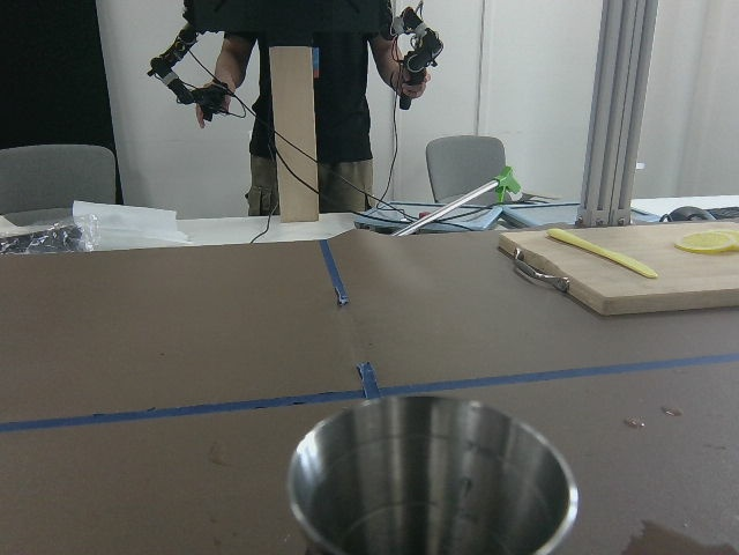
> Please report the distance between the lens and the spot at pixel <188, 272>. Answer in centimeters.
roughly 59.2 cm
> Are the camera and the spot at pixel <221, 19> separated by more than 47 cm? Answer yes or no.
yes
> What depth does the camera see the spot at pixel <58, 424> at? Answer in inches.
roughly 12.3 in
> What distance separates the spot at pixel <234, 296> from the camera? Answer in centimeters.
roughly 51.8 cm
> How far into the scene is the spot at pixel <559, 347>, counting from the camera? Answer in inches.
roughly 15.8 in
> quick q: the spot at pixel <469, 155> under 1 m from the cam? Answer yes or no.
no
